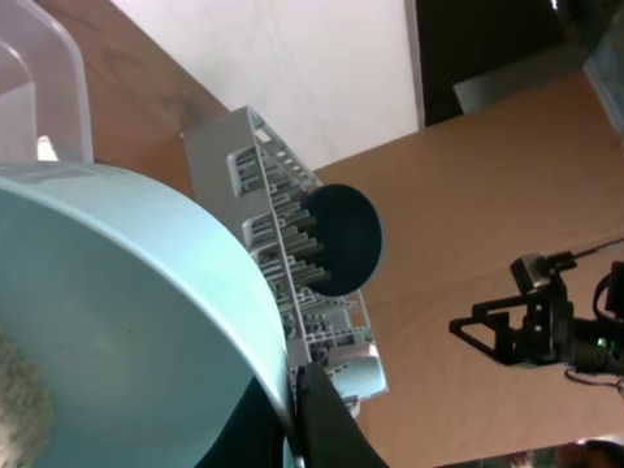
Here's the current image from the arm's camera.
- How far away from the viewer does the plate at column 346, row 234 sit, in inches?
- The plate at column 346, row 234 sits about 30.0 in away.
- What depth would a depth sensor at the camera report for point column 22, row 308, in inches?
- I'd say 4.7 in.
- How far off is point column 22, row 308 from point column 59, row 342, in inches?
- About 0.6 in, straight-line.
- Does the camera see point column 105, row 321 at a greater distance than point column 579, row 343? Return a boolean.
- false
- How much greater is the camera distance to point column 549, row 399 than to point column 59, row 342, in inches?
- Something like 33.6 in.
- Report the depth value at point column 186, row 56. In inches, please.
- Approximately 25.0 in.
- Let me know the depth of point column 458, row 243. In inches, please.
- 42.3 in or so.
